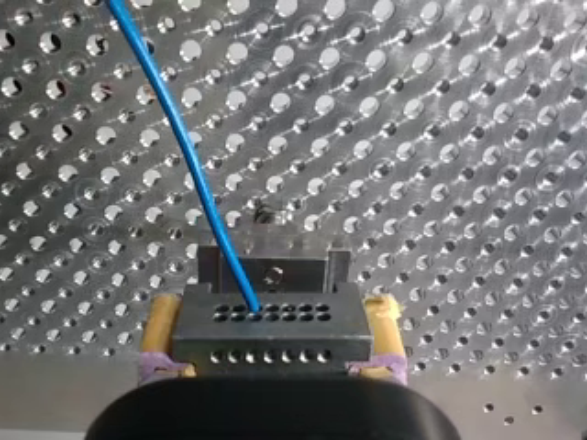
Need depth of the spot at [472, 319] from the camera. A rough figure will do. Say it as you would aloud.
Thirty-one centimetres.
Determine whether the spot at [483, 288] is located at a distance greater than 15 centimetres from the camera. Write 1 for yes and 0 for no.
1
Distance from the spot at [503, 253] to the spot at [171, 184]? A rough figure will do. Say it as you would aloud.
Seventeen centimetres.
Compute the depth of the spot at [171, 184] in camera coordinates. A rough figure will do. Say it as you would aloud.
Twenty-seven centimetres.
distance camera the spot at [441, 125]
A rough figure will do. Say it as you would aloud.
Twenty-six centimetres.
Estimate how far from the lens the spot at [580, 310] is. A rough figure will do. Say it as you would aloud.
Thirty-one centimetres.
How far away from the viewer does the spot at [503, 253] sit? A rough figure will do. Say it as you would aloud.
Twenty-nine centimetres.
